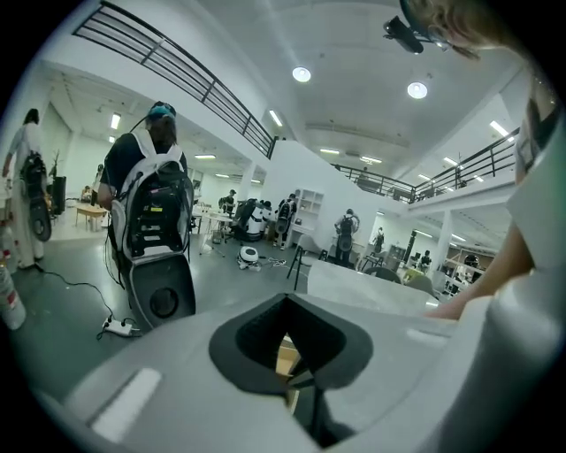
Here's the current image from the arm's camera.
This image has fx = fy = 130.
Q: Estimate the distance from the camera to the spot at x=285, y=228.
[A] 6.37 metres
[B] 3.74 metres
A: [B]
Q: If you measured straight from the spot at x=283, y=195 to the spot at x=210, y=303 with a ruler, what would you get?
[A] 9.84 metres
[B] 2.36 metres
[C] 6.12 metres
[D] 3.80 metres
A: [D]
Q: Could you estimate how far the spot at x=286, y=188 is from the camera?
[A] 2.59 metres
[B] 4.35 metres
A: [B]
